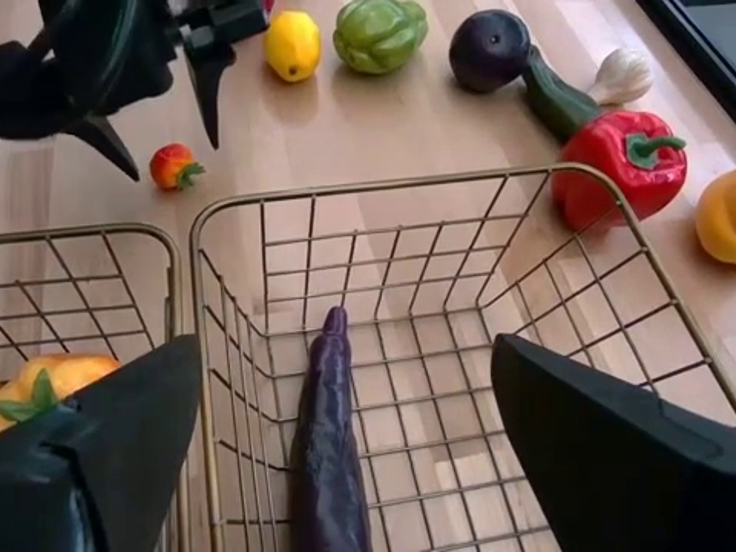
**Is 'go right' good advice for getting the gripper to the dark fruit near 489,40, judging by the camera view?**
yes

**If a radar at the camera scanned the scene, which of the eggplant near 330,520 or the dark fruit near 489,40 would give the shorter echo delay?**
the eggplant

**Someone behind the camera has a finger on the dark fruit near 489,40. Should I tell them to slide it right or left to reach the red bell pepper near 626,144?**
right

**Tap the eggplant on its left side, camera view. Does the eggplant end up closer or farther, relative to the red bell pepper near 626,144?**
closer

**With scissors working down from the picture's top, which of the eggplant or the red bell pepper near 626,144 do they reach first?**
the red bell pepper

